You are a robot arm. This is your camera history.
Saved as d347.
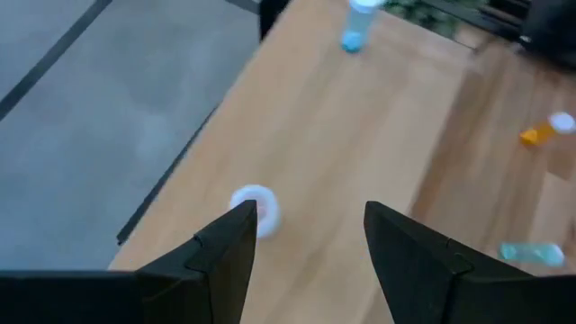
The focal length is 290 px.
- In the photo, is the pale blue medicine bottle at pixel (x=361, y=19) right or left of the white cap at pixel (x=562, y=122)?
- Left
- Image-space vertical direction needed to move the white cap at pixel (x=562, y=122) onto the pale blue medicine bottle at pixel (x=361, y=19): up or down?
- Up
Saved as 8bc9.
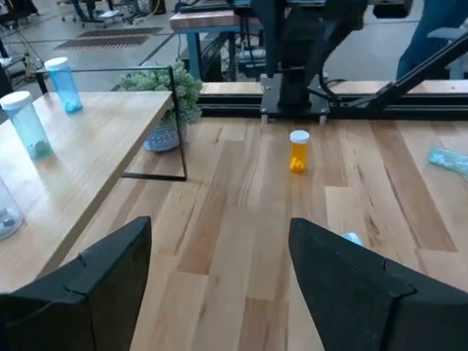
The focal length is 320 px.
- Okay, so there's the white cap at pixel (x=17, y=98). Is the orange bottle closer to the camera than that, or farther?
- Farther
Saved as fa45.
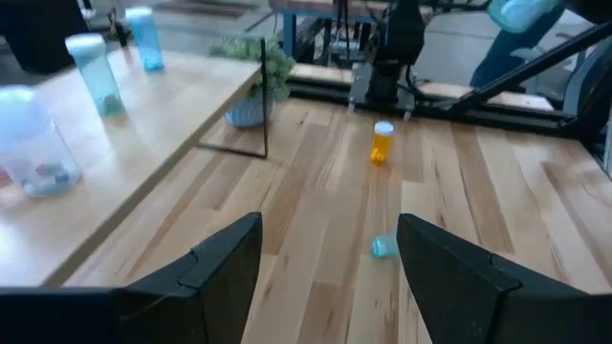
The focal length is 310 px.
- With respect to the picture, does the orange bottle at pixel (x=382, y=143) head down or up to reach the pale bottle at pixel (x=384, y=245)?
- Down
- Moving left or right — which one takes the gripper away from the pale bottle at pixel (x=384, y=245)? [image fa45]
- Left
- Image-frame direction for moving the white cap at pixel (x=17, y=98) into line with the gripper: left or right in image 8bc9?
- Right
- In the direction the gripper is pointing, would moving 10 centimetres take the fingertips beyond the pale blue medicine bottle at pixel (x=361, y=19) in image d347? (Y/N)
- N
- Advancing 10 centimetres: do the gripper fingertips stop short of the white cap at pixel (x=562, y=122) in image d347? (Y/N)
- Y
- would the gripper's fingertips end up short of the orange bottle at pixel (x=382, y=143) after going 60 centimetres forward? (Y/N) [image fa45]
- N
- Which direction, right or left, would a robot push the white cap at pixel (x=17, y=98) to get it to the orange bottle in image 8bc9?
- Right
